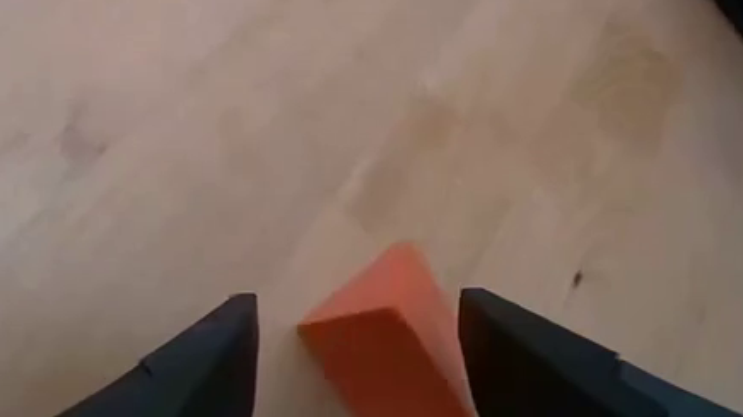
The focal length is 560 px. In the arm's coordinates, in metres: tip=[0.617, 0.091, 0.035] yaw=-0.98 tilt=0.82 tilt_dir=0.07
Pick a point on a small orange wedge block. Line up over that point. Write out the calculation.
Small orange wedge block: at (386, 363)
Spot straight below the gripper: (352, 324)
Error right in the picture ≈ 0.008 m
Error up in the picture ≈ -0.006 m
Picture right, in the arm's axes = (cos(yaw), sin(yaw)) = (cos(-0.98), sin(-0.98)) = (0.557, -0.830)
Picture up, in the arm's axes = (-sin(yaw), cos(yaw)) = (0.830, 0.557)
Move = error right · picture right + error up · picture up = 0.008 · (0.557, -0.830) + (-0.006) · (0.830, 0.557) = (-0.001, -0.010) m
New position = tip + move = (0.617, 0.091) + (-0.001, -0.010) = (0.616, 0.081) m
Distance to move = √((-0.001)² + (-0.010)²) = 0.010 m
Lined up already (within 0.02 m)? 0.010 < 0.02, so yes
